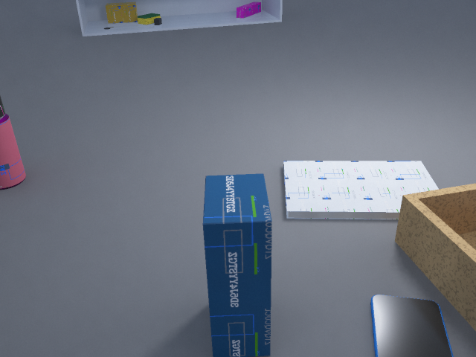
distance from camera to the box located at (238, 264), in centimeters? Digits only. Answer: 41.5
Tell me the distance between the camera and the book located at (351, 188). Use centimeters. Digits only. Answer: 73.9
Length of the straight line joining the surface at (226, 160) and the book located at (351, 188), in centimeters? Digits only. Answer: 24.7
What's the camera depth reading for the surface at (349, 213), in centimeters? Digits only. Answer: 68.5
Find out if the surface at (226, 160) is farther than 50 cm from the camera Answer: yes
